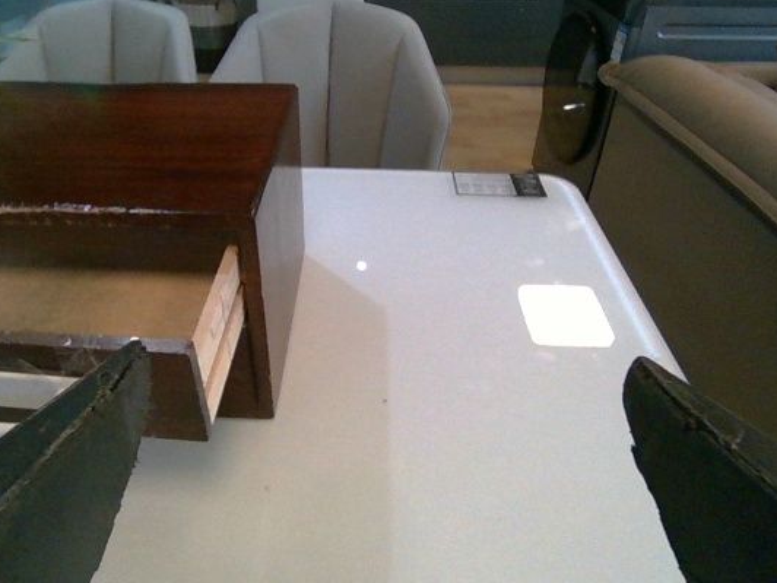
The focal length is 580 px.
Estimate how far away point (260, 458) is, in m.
0.480
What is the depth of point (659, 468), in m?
0.089
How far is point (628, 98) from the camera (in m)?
1.560
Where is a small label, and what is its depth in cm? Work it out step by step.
Position in the image: (468, 184)
Edge pixels: (454, 184), (541, 184)
Span in the image = 541 - 454 = 87 px
True span ≈ 13.1 cm
Distance from the camera = focal length * true span / span in the image = 580 * 13.1 / 87 = 87.3 cm
